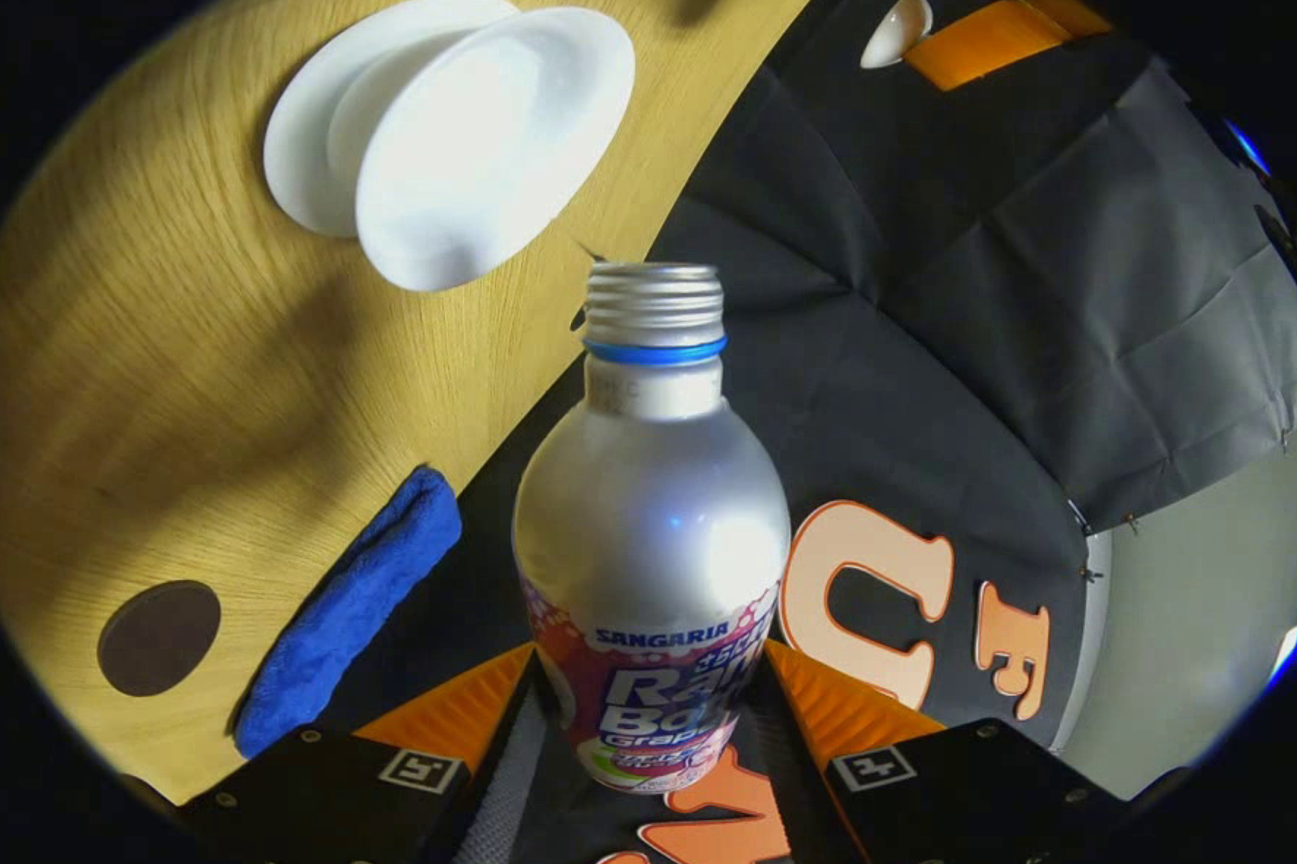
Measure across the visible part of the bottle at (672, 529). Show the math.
True size ≈ 5.7 cm
Endpoints: (517, 495), (787, 555)
Size in pixels = sqrt((787 - 517)^2 + (555 - 495)^2) = 277 px
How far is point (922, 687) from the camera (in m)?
0.525
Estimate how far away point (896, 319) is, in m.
0.706
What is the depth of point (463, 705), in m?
0.100
